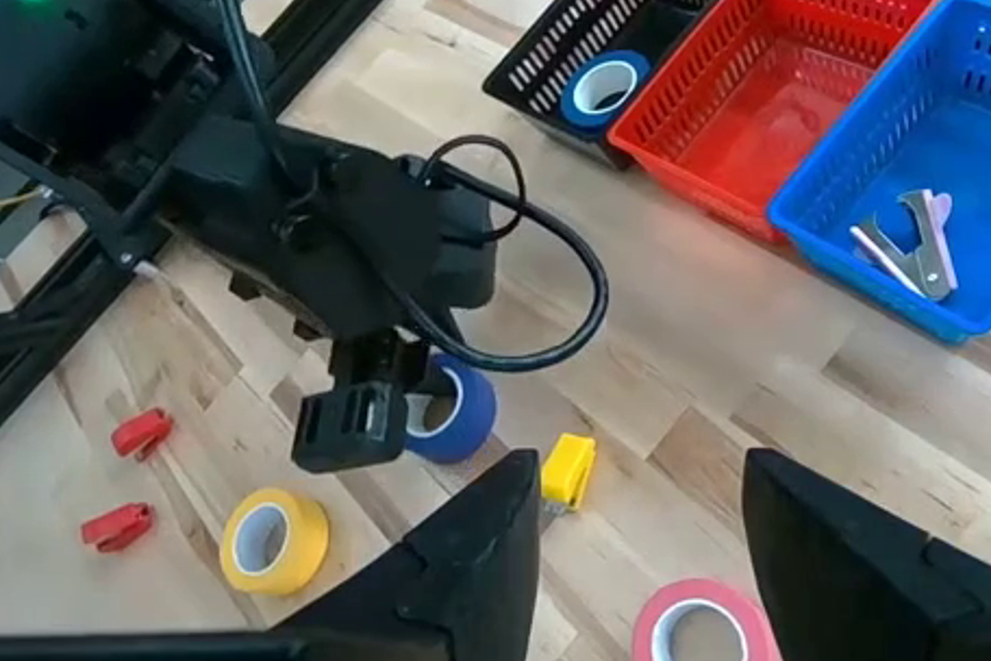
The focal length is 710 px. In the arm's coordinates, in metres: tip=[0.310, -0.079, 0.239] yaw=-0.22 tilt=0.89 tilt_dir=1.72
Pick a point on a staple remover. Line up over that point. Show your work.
Staple remover: at (933, 264)
Spot straight below the gripper: (839, 620)
Offset right in the picture ~ 0.070 m
Offset up in the picture ~ 0.160 m
Picture right, in the arm's axes = (cos(yaw), sin(yaw)) = (cos(-0.22), sin(-0.22)) = (0.976, -0.218)
Picture up, in the arm's axes = (-sin(yaw), cos(yaw)) = (0.218, 0.976)
Move = offset right * picture right + offset up * picture up = 0.070 * (0.976, -0.218) + 0.160 * (0.218, 0.976) = (0.103, 0.141) m
Target = tip + move = (0.310, -0.079) + (0.103, 0.141) = (0.413, 0.062) m
Distance to move = sqrt(0.103**2 + 0.141**2) = 0.175 m
Lined up before the move (within 0.02 m)? 0.175 >= 0.02, so no
